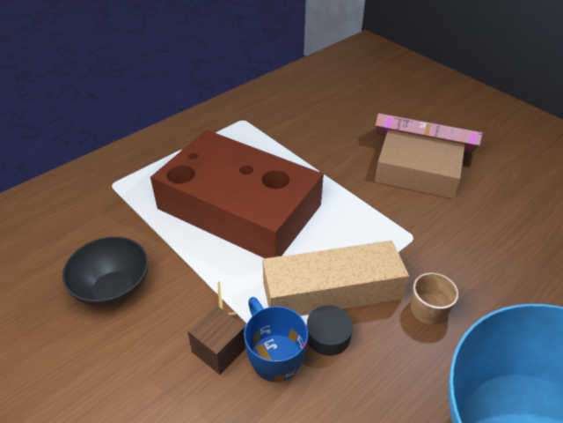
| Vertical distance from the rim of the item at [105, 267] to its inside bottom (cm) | 4 |
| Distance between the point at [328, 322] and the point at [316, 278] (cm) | 6 |
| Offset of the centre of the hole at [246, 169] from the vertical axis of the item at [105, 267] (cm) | 24 |
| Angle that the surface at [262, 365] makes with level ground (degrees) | 88 |
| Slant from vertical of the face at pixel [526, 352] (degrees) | 21 |
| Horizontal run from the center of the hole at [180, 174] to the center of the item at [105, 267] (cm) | 18 |
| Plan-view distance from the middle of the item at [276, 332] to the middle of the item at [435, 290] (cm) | 21 |
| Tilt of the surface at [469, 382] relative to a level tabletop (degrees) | 68 |
